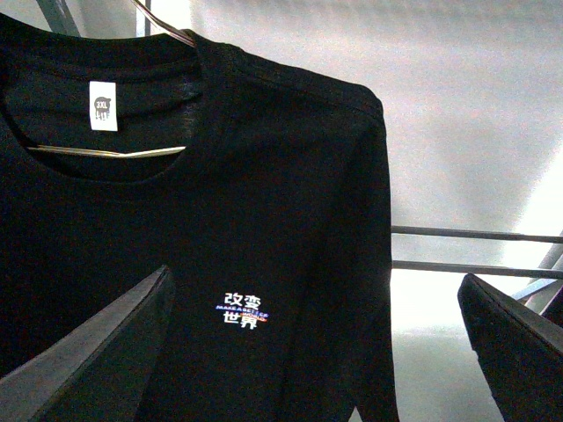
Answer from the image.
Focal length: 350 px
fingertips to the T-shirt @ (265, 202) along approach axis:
0.154 m.
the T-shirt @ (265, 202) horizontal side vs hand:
Left.
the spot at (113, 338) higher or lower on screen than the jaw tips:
Lower.
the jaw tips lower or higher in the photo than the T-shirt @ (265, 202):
Lower.
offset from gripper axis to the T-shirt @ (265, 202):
0.022 m left, 0.056 m down.
